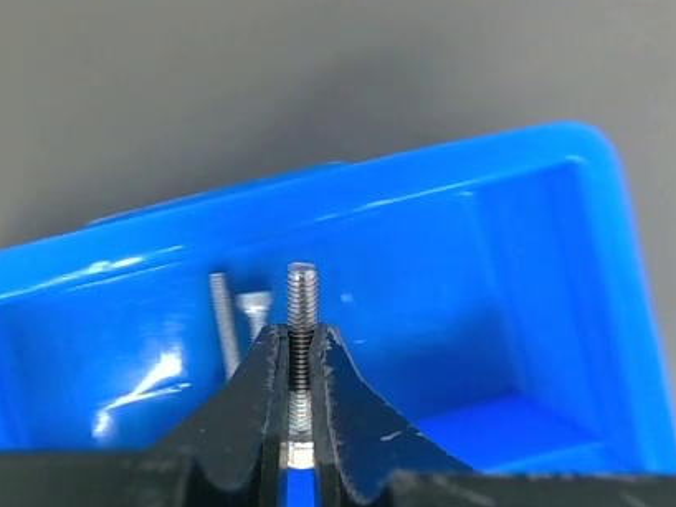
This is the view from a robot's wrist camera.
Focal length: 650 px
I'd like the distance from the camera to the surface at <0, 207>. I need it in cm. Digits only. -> 23
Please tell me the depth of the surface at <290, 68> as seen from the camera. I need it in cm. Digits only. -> 24
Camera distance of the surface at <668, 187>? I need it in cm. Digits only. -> 26
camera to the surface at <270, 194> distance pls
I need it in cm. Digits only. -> 16
